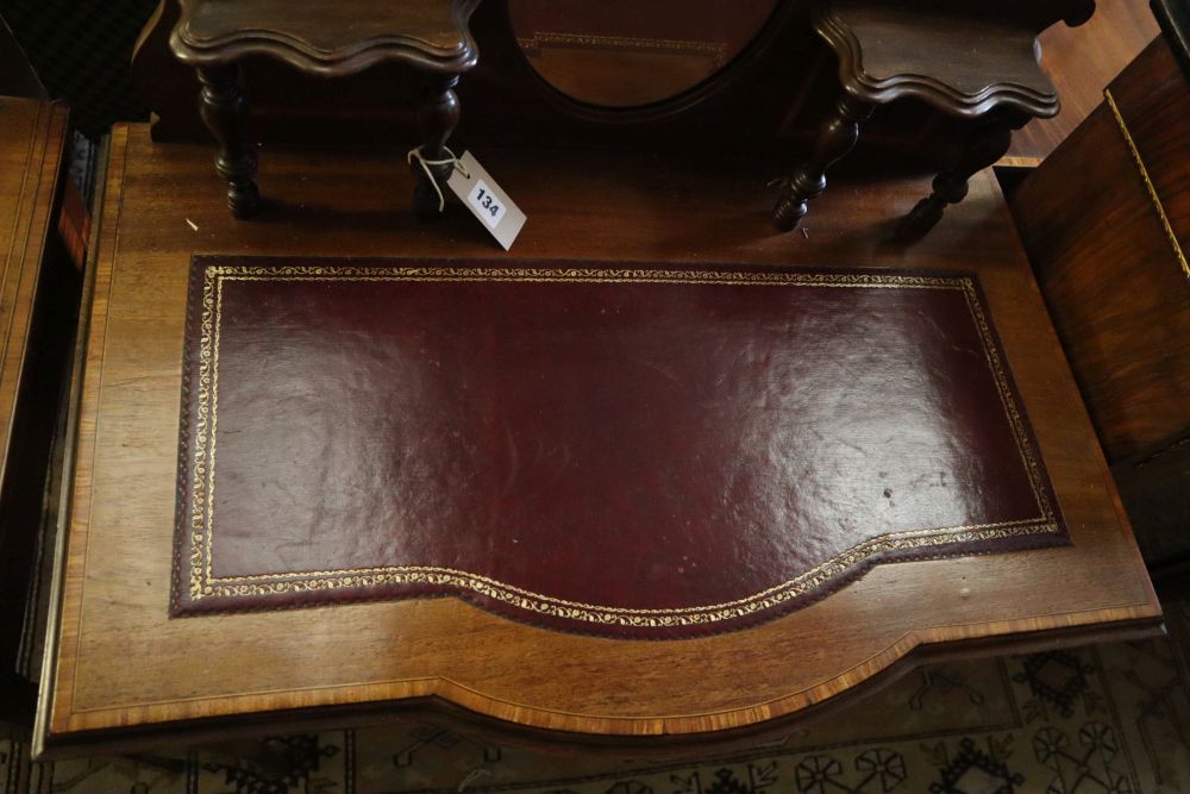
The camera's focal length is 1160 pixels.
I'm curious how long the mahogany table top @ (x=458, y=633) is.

roughly 82.1 centimeters

